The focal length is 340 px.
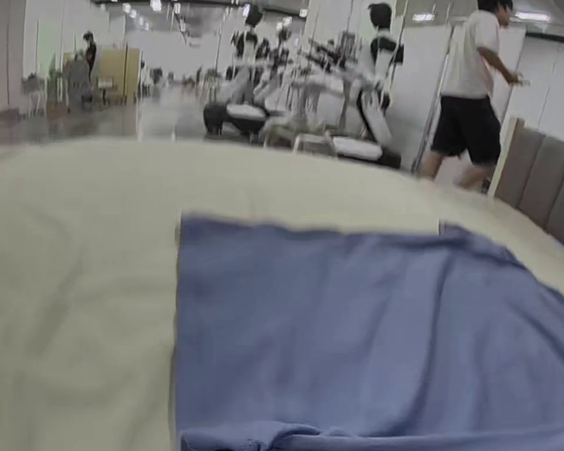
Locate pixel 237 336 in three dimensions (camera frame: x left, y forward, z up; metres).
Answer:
(0.036, 0.264, -0.091)

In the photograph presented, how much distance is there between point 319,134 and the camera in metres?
1.68

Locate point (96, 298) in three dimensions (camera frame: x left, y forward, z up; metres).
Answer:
(0.172, 0.276, -0.061)

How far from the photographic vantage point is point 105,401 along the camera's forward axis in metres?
0.18

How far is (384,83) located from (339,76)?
37.3 centimetres

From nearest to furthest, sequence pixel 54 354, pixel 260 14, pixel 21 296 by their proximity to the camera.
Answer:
1. pixel 54 354
2. pixel 21 296
3. pixel 260 14

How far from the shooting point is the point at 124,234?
1.311ft

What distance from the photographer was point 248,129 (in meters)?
3.84

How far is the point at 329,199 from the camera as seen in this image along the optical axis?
67.4 centimetres

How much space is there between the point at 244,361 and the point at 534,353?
358 millimetres

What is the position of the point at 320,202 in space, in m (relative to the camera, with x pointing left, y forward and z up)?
(-0.073, 0.641, 0.044)

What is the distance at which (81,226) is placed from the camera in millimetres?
403

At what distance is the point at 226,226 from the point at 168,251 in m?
0.10

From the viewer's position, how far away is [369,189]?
83.3 cm

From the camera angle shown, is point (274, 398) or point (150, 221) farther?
point (150, 221)

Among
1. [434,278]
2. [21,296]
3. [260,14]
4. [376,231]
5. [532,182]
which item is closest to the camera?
[21,296]

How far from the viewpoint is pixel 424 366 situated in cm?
26.5

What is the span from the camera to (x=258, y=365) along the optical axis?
239mm

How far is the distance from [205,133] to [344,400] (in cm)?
420.0

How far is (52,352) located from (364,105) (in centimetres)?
282.8

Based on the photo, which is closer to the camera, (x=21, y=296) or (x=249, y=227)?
(x=21, y=296)

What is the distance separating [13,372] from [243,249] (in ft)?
0.92

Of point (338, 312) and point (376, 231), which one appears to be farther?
point (376, 231)
